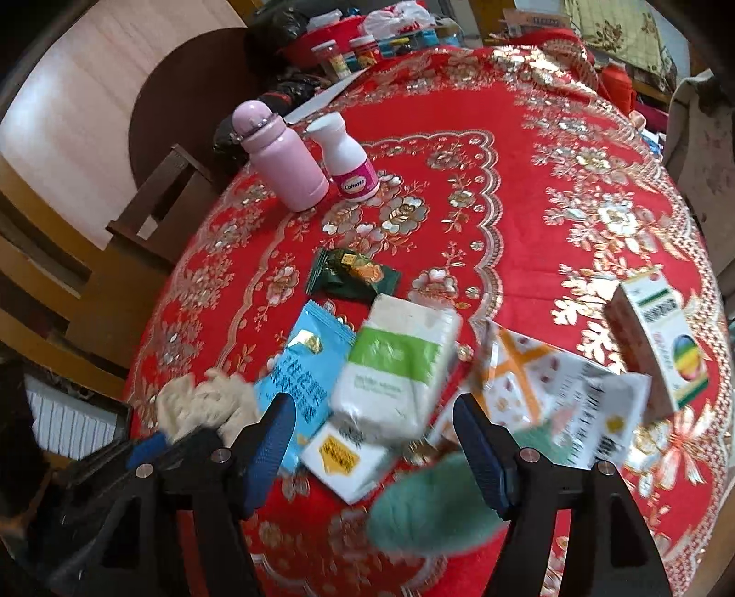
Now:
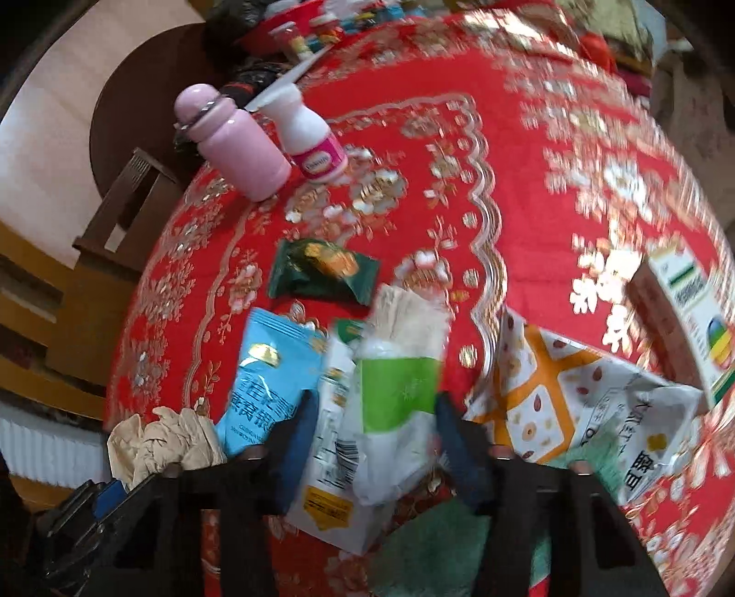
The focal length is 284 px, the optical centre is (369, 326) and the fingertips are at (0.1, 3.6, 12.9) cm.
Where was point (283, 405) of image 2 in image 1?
[314, 386]
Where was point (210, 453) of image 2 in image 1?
[254, 414]
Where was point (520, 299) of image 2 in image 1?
[511, 311]
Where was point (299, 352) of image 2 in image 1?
[334, 342]
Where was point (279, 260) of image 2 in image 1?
[317, 264]
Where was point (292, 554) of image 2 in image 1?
[300, 512]
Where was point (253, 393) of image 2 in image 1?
[292, 371]
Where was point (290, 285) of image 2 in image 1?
[325, 286]
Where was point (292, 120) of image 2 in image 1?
[336, 146]
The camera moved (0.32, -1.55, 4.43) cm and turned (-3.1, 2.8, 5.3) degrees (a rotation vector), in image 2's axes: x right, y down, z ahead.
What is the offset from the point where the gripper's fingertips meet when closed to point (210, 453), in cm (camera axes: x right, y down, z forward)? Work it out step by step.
Same point in image 1: (254, 414)
Lens distortion: too large to triangulate
Depth by eye ≈ 11.7 cm
Right of the camera ≈ -8.1 cm
Down from the camera ≈ 6.4 cm
Offset = (right, down, depth) - fingertips = (-8.1, 6.4, 11.7) - (0.1, 3.6, 12.9) = (-8.2, 2.8, -1.2) cm
Is that point where the fingertips would close? no
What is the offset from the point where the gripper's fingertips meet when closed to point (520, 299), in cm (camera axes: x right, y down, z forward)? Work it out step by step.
Same point in image 1: (511, 311)
Lens distortion: significant, but it mostly cancels in the depth
Without the rotation = (511, 311) rotated by (3.1, -2.8, -5.3) degrees = (492, 284)
Disparity in x = 492 - 520 = -28 px
Pixels from centre = 492 - 369 = 123 px
Depth = (focal length · move right - pixels from centre · move ahead) / disparity = (284 · 0.32 - 123 · 4.43) / (-28) = (90.88 - 544.89) / (-28) = -454.01 / (-28) = 16.2 cm
Right of the camera ≈ 9.6 cm
Down from the camera ≈ -1.7 cm
Offset = (right, down, depth) - fingertips = (9.6, -1.7, 16.2) - (0.1, 3.6, 12.9) = (9.5, -5.3, 3.3) cm
Is that point where the fingertips would close? no
